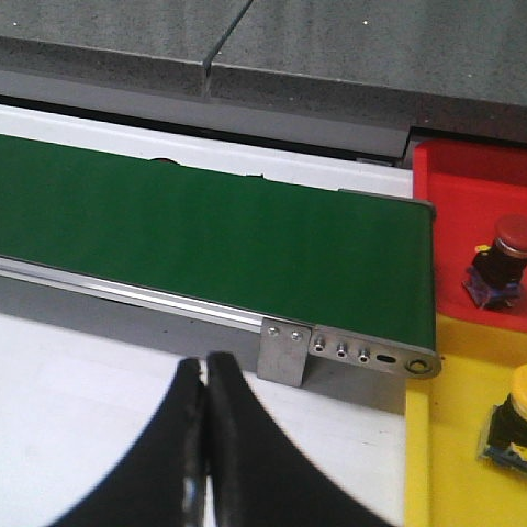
Can you confirm the metal bracket at <283, 339> lies to the right of the end effector? (yes/no)
Answer: yes
How far do I shift left or right to line up with the red button at <523, 233>?
Answer: right: 23.3 centimetres
Project the fingertip-to-yellow tray at <457, 489> vector onto the approach axis: how long is it?
Answer: 17.1 centimetres
Along the approach axis, how far is the red button at <523, 233> ahead of the jaws?
Answer: 28.5 centimetres
Should you shift left or right to be lined up with the yellow tray at <457, 489>?
Answer: right
What's the approach distance from the fingertips to the metal bracket at <283, 339>?
Answer: 22.2 centimetres
wrist camera vertical offset from the gripper axis to the yellow tray at <457, 489>
Answer: down: 18.9 centimetres
